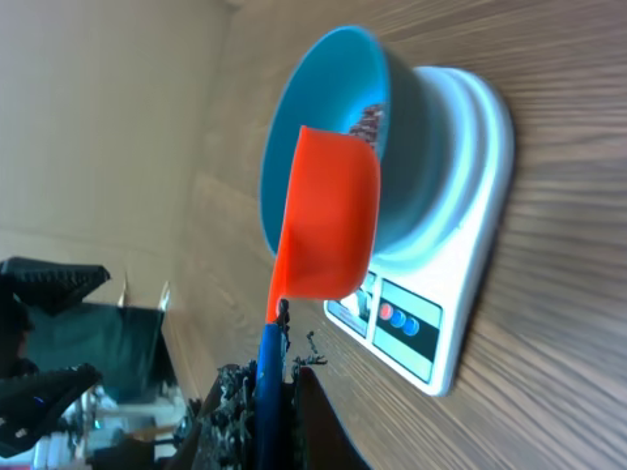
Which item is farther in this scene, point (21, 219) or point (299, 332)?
point (21, 219)

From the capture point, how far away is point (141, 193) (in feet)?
3.293

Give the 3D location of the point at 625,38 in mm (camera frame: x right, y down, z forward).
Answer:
(164, -104, 234)

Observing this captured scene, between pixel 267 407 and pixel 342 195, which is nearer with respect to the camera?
pixel 267 407

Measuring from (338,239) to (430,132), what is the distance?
0.150 meters

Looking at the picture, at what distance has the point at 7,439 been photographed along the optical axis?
268 millimetres

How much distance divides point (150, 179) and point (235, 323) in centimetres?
52.9

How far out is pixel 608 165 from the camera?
231mm

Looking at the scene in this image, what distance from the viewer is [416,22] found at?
1.271 ft

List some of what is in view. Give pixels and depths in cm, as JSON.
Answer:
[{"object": "scoop", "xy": [324, 214], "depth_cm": 13.3}]

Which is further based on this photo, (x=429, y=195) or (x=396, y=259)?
(x=396, y=259)

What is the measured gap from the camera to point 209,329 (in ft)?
2.468

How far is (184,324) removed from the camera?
0.901 meters

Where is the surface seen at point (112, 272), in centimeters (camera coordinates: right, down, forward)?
(-50.0, 9.3, 102.2)

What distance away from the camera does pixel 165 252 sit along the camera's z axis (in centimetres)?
106.9

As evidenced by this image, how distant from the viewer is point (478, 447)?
0.266 m

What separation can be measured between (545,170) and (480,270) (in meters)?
0.070

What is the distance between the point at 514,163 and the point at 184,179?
89.4cm
